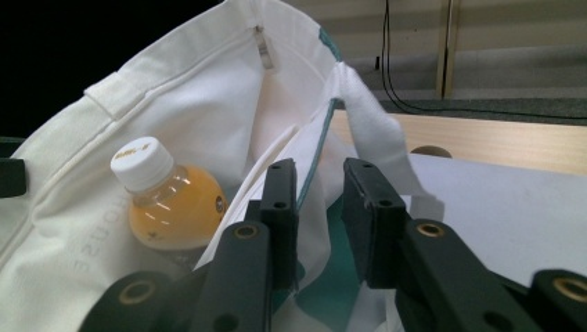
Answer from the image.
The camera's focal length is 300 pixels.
Between the point at (283, 72) and the point at (461, 56), which is further from where the shot was taken? the point at (461, 56)
need distance the point at (403, 173) to the point at (461, 56)
Answer in centimeters. Round it. ~175 centimetres
distance camera the point at (290, 74)
Answer in centimeters. Round it. ~23 centimetres
